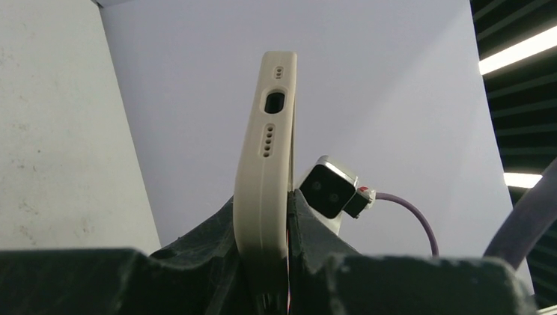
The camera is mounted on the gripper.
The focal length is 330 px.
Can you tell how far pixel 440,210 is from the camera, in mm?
Looks like 827 mm.
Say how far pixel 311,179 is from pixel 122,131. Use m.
Around 0.566 m.
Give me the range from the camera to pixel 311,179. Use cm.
Pixel 311,179 sits about 28.5 cm away.
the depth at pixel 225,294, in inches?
2.6 in or so.
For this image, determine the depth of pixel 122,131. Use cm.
Estimated at 70.7 cm.
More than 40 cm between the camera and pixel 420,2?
Yes.
